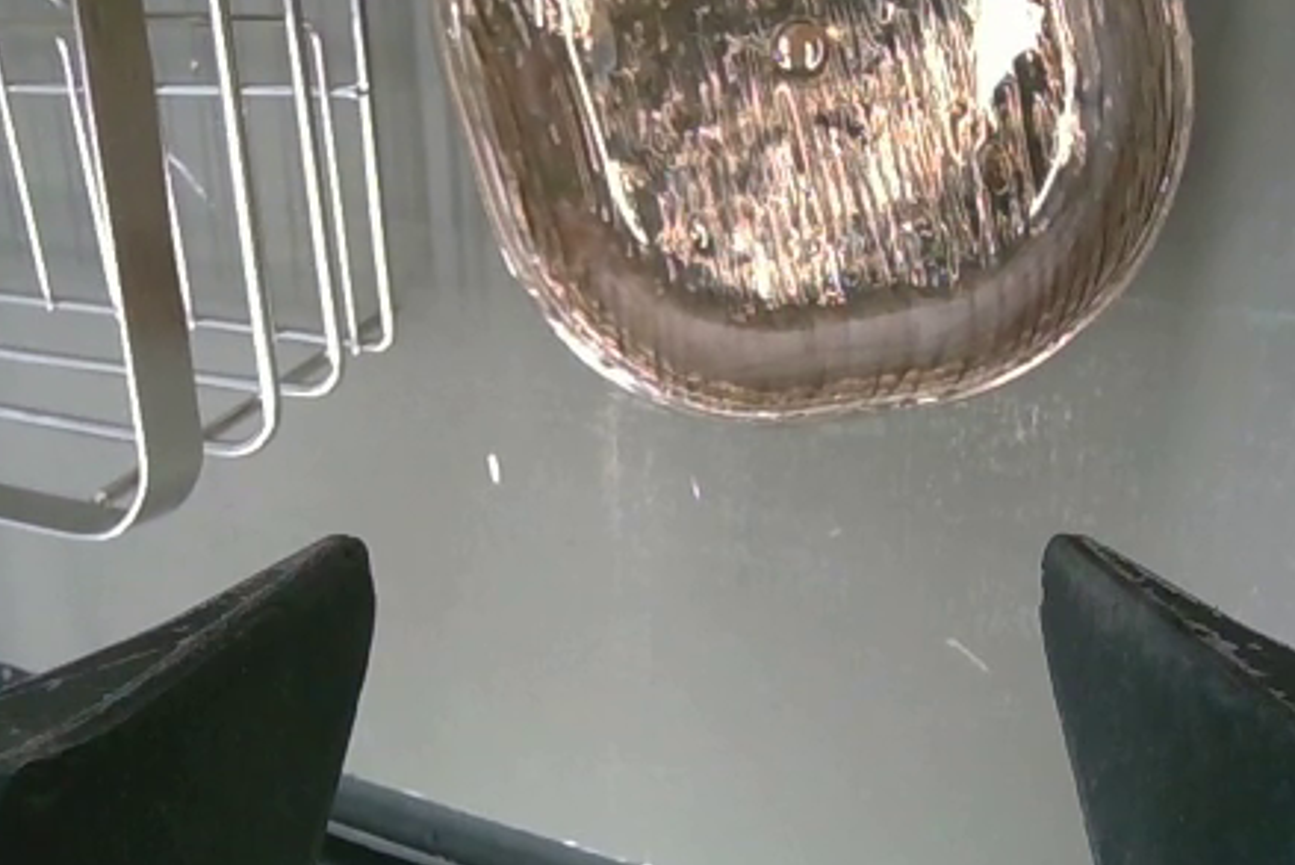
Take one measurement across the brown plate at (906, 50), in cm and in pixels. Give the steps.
Actual span ~ 14.7 cm
Edge pixels: (446, 50), (1190, 50)
Span in the image = 1190 - 446 = 744 px
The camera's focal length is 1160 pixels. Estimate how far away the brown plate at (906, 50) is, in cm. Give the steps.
Distance from the camera = focal length * actual span / span in the image = 1160 * 14.7 / 744 = 22.9 cm
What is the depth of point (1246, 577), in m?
0.247
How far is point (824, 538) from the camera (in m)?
0.285
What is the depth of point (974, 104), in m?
0.215
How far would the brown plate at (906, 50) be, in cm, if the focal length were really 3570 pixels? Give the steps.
Distance from the camera = focal length * actual span / span in the image = 3570 * 14.7 / 744 = 70.5 cm
